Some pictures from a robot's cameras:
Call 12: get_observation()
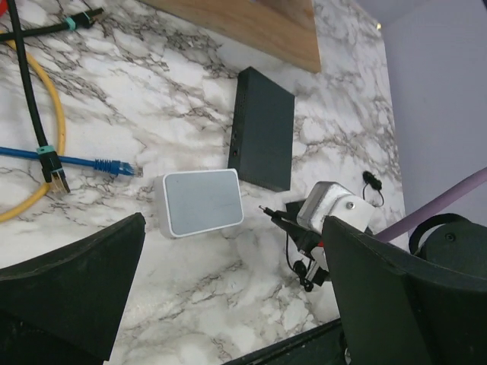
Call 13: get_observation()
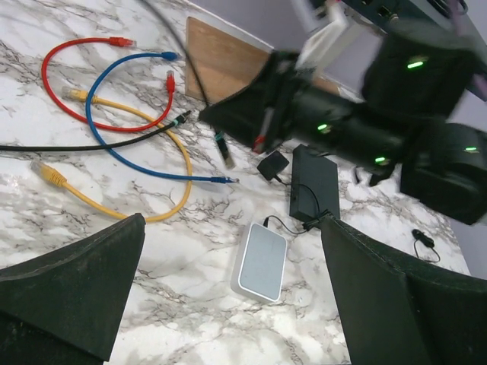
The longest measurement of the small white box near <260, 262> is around 10.7 centimeters.
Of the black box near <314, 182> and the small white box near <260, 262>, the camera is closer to the small white box.
